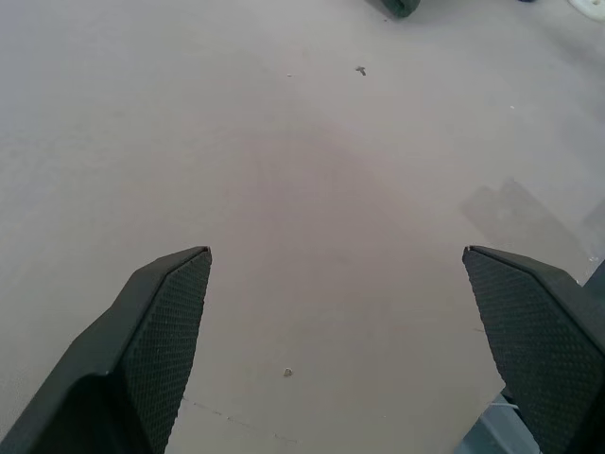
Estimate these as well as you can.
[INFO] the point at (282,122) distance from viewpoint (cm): 19.7
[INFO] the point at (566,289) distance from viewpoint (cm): 6.8
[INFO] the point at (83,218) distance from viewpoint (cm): 14.2
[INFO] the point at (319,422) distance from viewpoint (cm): 12.7
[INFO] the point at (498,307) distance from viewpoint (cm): 8.5
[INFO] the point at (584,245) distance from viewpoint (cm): 21.4
